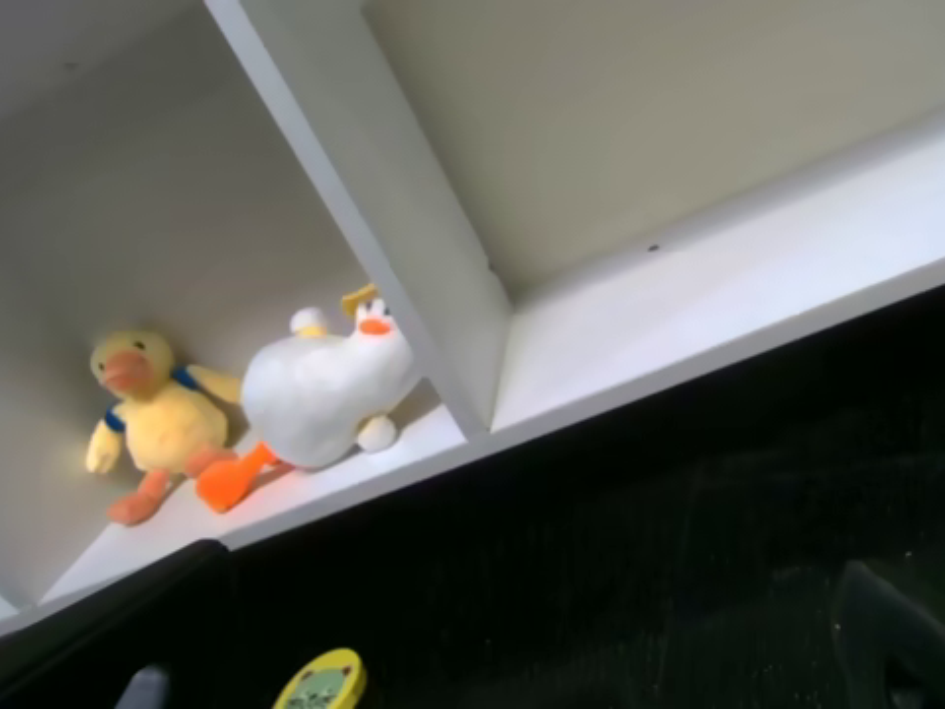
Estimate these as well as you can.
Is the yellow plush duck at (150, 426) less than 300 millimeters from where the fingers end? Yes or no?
No
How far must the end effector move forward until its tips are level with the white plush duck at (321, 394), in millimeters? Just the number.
221
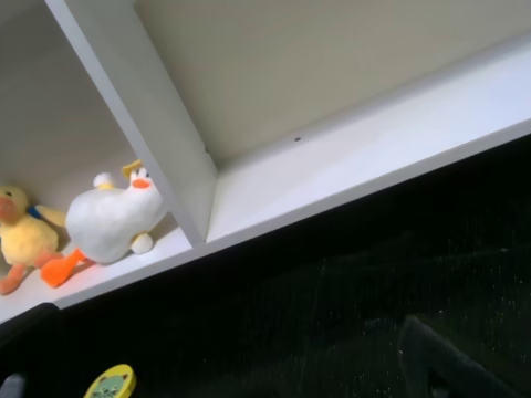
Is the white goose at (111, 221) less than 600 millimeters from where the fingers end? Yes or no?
Yes
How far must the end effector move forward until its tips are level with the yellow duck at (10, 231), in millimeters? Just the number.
293
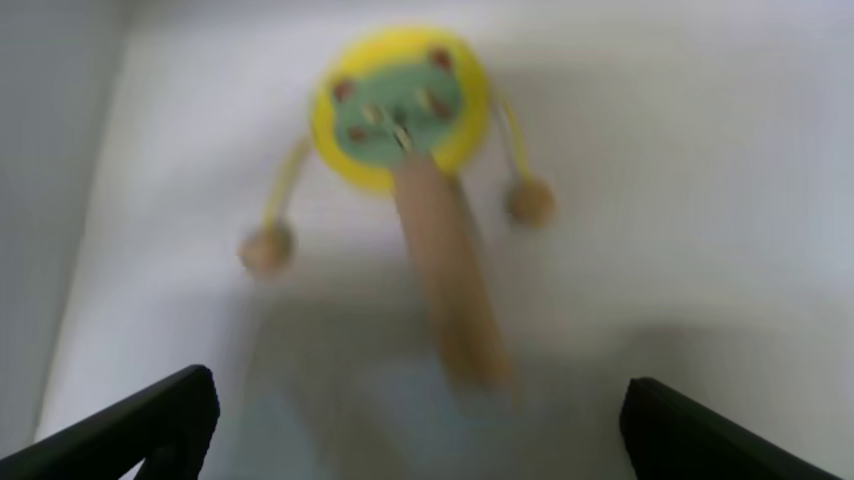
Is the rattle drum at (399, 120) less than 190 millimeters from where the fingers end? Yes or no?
Yes
